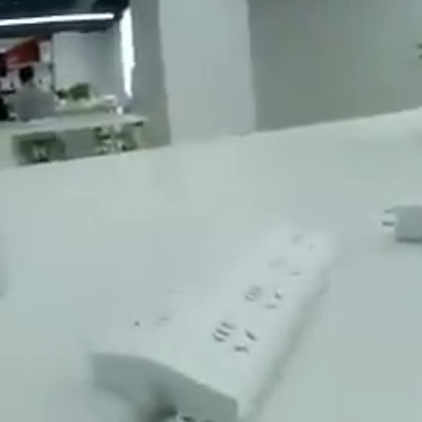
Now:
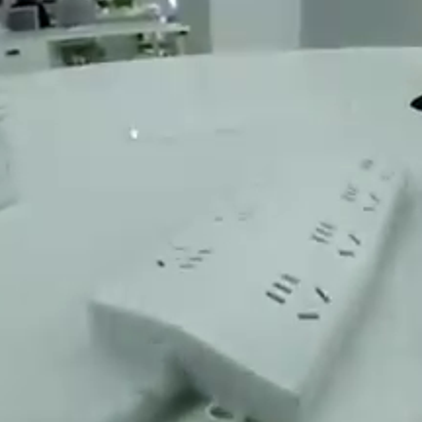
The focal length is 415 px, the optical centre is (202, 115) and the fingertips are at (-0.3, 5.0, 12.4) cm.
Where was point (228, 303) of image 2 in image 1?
[189, 344]
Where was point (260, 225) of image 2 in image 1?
[212, 292]
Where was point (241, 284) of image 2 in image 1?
[200, 331]
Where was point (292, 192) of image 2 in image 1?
[235, 266]
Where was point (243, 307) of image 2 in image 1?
[203, 346]
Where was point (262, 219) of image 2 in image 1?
[213, 288]
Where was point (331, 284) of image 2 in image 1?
[264, 330]
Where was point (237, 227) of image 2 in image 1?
[194, 295]
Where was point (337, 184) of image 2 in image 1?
[269, 257]
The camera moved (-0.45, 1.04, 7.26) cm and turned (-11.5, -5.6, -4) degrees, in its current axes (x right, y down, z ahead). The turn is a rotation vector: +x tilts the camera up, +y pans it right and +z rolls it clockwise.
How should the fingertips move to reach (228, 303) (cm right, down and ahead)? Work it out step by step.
Same point in image 1: (189, 344)
Lens distortion: too large to triangulate
Estimated depth ≈ 13.5 cm
Right of the camera ≈ 0.9 cm
Down from the camera ≈ 6.6 cm
Offset = (right, down, depth) - fingertips = (0.9, 6.6, 13.5) - (-0.3, 5.0, 12.4) = (1.2, 1.6, 1.1) cm
Between the fingers? maybe
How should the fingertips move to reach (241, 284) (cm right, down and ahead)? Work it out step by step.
Same point in image 1: (200, 331)
Lens distortion: too large to triangulate
Estimated depth ≈ 14.5 cm
Right of the camera ≈ 1.5 cm
Down from the camera ≈ 6.3 cm
Offset = (right, down, depth) - fingertips = (1.5, 6.3, 14.5) - (-0.3, 5.0, 12.4) = (1.8, 1.3, 2.1) cm
Between the fingers? no
